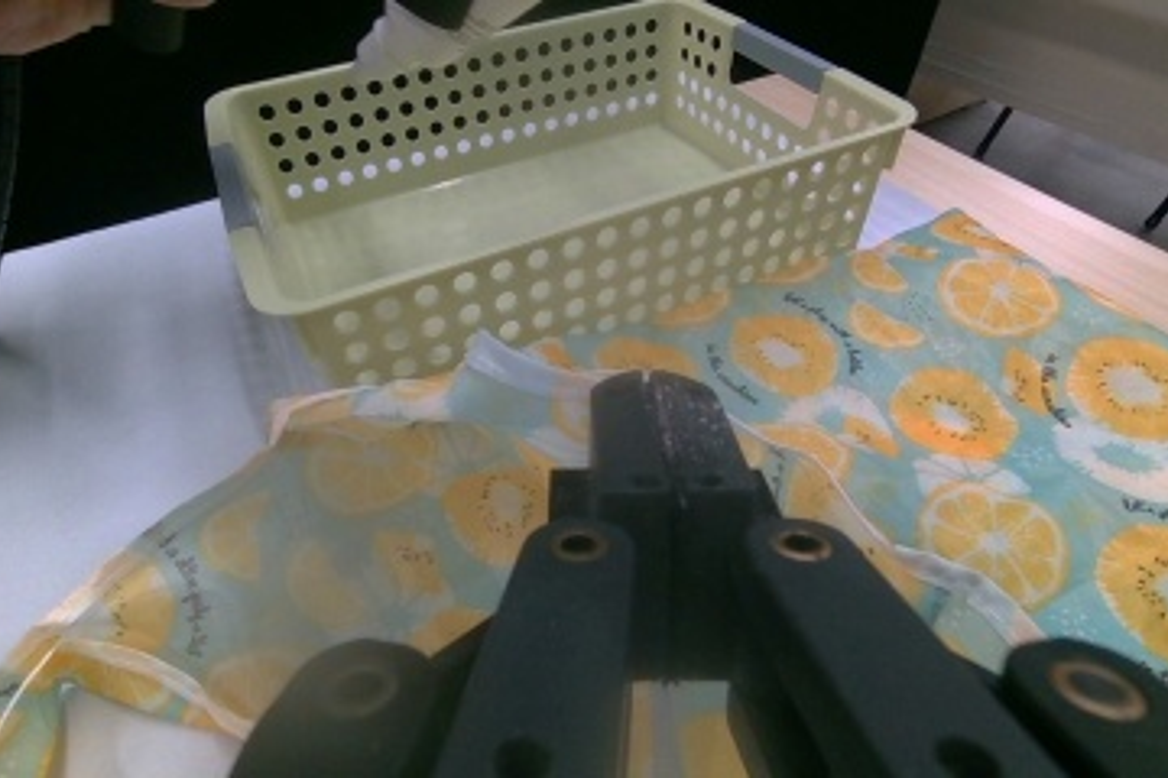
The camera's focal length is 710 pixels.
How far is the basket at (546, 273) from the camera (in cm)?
29.9
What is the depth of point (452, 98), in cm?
42.7
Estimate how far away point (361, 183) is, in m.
0.43
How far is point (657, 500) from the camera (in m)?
0.08
